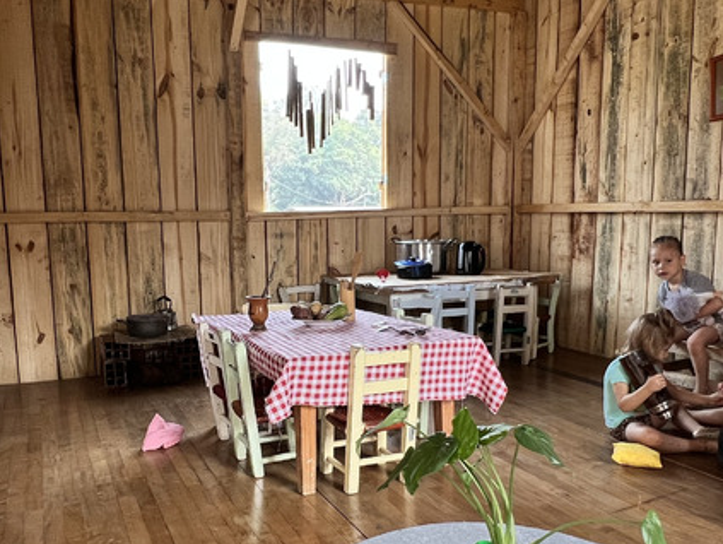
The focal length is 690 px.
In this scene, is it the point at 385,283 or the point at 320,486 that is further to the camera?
the point at 385,283

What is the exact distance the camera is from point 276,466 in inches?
130

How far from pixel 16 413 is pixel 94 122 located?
223 cm

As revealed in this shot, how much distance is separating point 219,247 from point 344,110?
5.43 feet

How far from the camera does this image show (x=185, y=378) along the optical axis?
201 inches

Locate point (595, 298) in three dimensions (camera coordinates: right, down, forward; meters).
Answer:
(1.96, 0.25, 5.87)

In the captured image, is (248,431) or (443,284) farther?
(443,284)

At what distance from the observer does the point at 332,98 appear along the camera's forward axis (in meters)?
6.10

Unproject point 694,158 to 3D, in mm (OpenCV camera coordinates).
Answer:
(2337, -779, 5005)

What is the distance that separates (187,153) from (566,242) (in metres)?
3.35

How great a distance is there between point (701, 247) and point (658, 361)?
1.59 meters

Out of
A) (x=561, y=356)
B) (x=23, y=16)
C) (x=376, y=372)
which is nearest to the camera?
(x=376, y=372)

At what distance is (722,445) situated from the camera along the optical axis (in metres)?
3.26

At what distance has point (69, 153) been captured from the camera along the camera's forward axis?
5.13 m

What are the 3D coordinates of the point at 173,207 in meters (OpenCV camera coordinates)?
(-1.51, -0.49, 5.49)

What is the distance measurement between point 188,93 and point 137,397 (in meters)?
2.44

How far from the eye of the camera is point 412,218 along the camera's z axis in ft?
21.1

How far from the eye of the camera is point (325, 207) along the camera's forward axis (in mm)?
6115

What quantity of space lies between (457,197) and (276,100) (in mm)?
1932

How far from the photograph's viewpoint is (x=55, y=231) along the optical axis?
5116 millimetres

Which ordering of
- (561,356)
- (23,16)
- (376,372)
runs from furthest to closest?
1. (561,356)
2. (23,16)
3. (376,372)

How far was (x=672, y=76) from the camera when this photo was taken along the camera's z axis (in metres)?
5.17
